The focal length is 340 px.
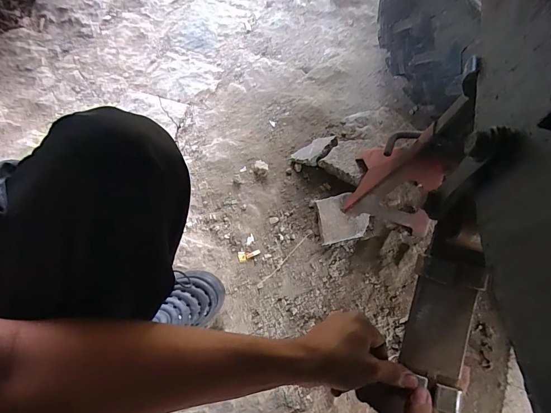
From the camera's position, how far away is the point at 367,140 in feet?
2.63

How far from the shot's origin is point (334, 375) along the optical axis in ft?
1.06

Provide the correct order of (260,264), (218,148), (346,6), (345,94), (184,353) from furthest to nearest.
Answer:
1. (346,6)
2. (345,94)
3. (218,148)
4. (260,264)
5. (184,353)

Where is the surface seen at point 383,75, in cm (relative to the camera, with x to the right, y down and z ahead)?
(30.4, -36.9, 94.6)

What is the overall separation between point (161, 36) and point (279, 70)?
35.1cm

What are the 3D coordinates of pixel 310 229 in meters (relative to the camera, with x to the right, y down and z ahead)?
(0.079, 0.050, 0.748)

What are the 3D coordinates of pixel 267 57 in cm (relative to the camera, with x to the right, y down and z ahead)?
(-2.3, -42.5, 95.7)

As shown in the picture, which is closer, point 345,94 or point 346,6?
point 345,94

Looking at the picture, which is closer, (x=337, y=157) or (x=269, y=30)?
(x=337, y=157)

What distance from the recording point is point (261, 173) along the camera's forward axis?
796mm

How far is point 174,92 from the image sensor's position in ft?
2.92

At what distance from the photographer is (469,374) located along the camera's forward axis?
2.001 feet

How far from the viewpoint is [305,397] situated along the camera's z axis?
1.965 feet

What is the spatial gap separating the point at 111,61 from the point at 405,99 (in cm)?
80.1

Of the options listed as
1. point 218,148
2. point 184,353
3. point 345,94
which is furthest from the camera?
point 345,94

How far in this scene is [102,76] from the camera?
0.90 meters

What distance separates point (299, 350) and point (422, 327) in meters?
0.16

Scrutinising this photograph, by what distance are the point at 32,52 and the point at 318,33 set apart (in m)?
0.78

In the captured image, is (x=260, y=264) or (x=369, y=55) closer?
(x=260, y=264)

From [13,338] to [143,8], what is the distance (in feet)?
3.34

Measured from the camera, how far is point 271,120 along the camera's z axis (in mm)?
868

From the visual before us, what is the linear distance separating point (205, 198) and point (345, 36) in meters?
0.65

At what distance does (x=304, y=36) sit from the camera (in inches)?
39.25
